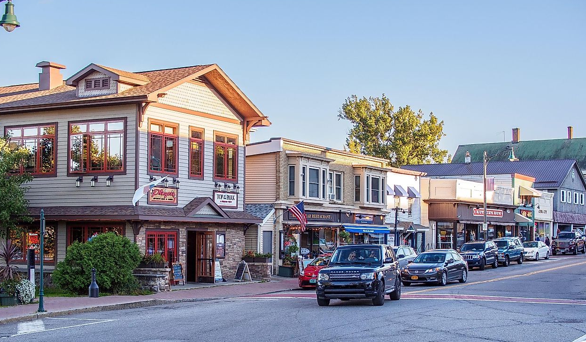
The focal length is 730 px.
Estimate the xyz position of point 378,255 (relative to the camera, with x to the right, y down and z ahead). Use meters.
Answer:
(2.53, 2.49, 21.50)

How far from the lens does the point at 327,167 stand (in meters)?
40.3

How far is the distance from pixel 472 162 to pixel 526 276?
46.0 m

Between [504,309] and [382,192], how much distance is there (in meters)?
26.6

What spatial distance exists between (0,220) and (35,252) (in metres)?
2.12

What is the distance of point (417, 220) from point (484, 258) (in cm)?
1079

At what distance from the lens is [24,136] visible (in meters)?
29.9

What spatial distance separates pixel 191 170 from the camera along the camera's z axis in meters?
30.0

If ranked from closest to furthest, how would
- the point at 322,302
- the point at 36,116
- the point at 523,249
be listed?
1. the point at 322,302
2. the point at 36,116
3. the point at 523,249

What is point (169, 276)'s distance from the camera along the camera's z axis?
1081 inches

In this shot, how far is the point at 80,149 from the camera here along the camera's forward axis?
93.9 ft

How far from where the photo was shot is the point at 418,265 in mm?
29535

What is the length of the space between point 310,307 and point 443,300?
430 cm

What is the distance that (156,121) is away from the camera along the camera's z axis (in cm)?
2839

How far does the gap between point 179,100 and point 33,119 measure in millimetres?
6025

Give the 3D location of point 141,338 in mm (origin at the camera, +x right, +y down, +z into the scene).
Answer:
(-3035, 3336, 14581)

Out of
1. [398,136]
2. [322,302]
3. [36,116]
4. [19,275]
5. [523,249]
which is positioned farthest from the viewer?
[398,136]

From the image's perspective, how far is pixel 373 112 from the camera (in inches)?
3000

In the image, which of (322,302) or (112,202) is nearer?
(322,302)

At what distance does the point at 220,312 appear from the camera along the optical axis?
64.7 feet

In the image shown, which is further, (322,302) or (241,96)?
(241,96)

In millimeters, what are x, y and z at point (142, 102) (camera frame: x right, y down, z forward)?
(-5603, -2552, 27236)

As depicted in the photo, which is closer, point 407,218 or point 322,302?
point 322,302
